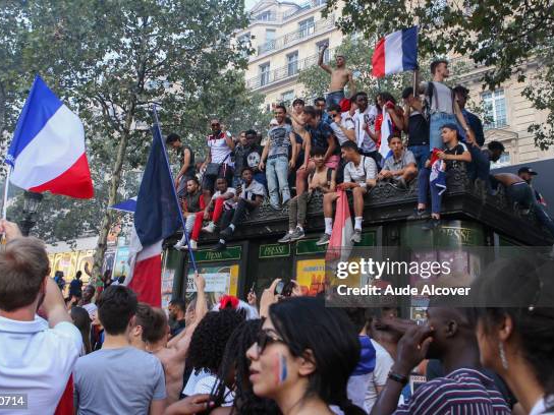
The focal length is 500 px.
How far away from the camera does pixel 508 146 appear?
26455 mm

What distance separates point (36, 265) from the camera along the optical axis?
96.4 inches

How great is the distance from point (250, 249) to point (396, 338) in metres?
7.20

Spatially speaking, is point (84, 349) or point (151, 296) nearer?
point (84, 349)

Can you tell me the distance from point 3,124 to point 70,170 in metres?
19.6

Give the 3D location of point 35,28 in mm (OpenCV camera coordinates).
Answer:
(-8798, -6500, 17967)

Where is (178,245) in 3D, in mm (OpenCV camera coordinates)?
(-2286, 888, 11542)

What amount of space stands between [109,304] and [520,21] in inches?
351

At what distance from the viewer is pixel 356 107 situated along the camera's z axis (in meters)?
10.7

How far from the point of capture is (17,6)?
20.5 meters

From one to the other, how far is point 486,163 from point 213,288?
21.1 ft

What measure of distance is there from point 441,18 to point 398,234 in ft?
16.9

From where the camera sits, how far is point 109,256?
46124mm

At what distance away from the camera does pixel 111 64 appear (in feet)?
57.1

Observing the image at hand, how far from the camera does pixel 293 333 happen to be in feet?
6.47

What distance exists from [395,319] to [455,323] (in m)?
1.31

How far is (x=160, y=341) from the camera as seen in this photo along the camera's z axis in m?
4.21

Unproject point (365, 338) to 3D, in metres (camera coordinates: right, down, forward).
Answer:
(0.63, 0.94, 3.59)

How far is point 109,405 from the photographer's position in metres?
3.10

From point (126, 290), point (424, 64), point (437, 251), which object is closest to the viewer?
point (126, 290)

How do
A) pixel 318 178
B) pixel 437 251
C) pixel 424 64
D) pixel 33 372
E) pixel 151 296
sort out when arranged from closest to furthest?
pixel 33 372 < pixel 151 296 < pixel 437 251 < pixel 318 178 < pixel 424 64

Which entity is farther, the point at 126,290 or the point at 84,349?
the point at 84,349

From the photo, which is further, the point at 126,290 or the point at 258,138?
the point at 258,138
